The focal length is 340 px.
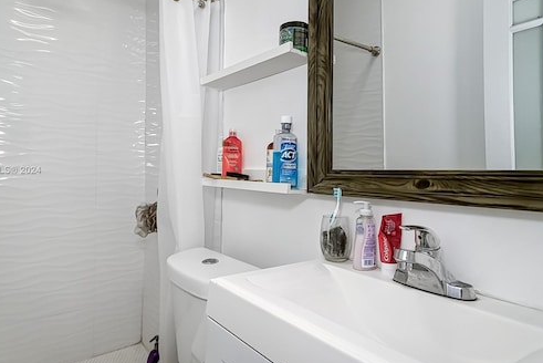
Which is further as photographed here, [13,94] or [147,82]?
[147,82]

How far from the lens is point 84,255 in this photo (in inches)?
70.8

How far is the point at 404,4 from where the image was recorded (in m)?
0.82

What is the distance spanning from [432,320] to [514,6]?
0.61 m

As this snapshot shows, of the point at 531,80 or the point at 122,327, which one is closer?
the point at 531,80

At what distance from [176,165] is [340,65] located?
2.38ft

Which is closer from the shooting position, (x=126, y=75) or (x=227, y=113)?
(x=227, y=113)

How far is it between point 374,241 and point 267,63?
24.6 inches

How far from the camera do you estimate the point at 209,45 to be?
1465 millimetres

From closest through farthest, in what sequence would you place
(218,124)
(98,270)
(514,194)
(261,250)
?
(514,194)
(261,250)
(218,124)
(98,270)

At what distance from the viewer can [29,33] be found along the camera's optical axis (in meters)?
1.61

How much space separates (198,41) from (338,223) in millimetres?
1013

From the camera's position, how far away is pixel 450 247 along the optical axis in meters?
0.73

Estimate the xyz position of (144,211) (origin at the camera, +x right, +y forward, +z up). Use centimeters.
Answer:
(-75, 194, -18)

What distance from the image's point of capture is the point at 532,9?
0.62m

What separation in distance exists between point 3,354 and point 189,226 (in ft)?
3.97

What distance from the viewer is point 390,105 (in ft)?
2.78

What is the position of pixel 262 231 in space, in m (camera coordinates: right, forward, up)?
(-0.03, 1.22, -0.18)

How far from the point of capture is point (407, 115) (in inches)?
32.1

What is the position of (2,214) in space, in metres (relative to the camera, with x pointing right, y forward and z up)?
(-1.31, 1.57, -0.16)

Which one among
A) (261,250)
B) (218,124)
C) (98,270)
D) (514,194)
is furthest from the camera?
(98,270)

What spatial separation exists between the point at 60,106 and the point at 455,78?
5.92ft

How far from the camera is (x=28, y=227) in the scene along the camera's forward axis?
1.63 m
